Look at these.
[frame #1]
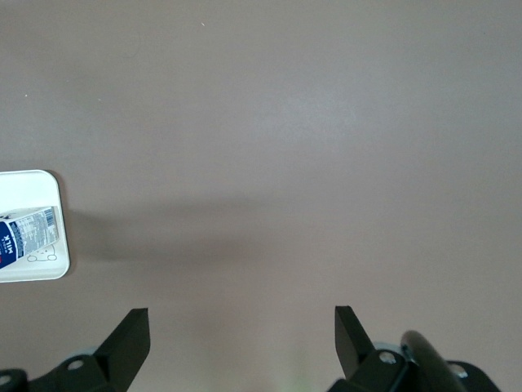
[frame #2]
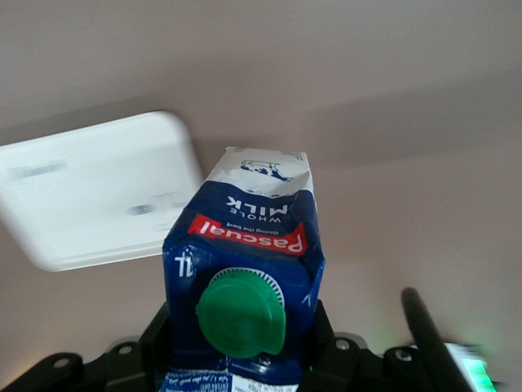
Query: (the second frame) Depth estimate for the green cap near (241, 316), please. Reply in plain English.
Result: The camera depth at the green cap near (241, 316) is 0.115 meters.
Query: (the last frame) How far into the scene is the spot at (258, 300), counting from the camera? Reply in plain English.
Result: The distance from the camera to the spot at (258, 300) comes out to 0.115 meters.
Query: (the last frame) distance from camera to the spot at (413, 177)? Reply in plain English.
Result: Along the camera's viewing axis, the spot at (413, 177) is 0.452 meters out.
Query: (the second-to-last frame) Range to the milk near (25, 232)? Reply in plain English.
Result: As far as I can tell, the milk near (25, 232) is 0.536 meters from the camera.
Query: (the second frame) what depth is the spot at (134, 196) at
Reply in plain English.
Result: Seen from the camera, the spot at (134, 196) lies at a depth of 0.472 meters.
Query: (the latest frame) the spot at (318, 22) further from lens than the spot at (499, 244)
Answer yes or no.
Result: No.
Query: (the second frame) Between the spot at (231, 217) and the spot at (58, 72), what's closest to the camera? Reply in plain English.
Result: Comparing the spot at (231, 217) and the spot at (58, 72), the smaller distance from the camera belongs to the spot at (231, 217).
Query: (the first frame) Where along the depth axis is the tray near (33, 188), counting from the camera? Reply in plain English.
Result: The tray near (33, 188) sits 0.609 meters from the camera.
